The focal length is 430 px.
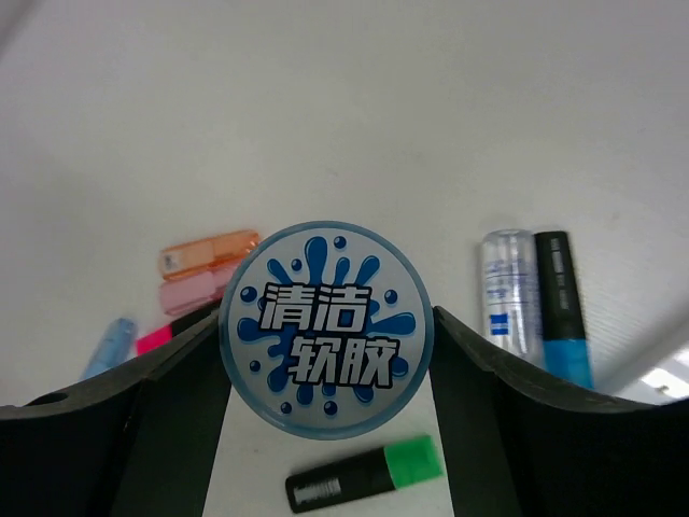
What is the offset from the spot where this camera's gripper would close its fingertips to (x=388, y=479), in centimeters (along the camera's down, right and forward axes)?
(12.0, 3.2, 12.1)

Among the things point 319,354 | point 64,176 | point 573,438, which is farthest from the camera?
point 64,176

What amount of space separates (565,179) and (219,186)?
0.272 meters

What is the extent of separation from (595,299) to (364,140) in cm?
20.6

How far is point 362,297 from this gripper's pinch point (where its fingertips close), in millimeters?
30

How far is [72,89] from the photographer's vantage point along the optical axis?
41.8 centimetres

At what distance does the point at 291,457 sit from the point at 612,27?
405mm

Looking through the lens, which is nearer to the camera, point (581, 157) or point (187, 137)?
point (581, 157)

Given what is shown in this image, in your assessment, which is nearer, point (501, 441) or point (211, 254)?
point (501, 441)

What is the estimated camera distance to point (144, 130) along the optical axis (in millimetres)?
389

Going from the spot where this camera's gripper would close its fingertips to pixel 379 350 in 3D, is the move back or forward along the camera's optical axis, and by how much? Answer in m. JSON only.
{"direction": "back", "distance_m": 0.028}

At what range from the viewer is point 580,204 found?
300 millimetres

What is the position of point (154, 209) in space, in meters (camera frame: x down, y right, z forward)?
(-0.045, -0.166, 0.367)

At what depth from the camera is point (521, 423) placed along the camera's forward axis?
65 mm

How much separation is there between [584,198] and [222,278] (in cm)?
27.2

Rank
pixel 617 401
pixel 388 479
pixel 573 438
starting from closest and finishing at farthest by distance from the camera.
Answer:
pixel 573 438 → pixel 617 401 → pixel 388 479

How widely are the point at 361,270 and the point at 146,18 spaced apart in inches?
17.17

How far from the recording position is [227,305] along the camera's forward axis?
12.7cm

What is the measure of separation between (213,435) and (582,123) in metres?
0.326

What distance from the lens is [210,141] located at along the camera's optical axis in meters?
0.372

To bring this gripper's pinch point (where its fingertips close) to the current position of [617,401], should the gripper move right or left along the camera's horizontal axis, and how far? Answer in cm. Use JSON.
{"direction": "right", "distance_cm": 5.2}

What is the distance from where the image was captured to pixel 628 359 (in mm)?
271

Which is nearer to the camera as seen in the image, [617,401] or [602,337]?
[617,401]

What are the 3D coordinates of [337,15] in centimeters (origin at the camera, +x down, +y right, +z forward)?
(-22.0, -0.8, 37.8)

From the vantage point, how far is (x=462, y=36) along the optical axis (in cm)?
34.9

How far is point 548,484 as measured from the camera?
6.0 centimetres

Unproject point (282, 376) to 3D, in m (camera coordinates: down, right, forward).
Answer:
(0.033, -0.018, 0.122)
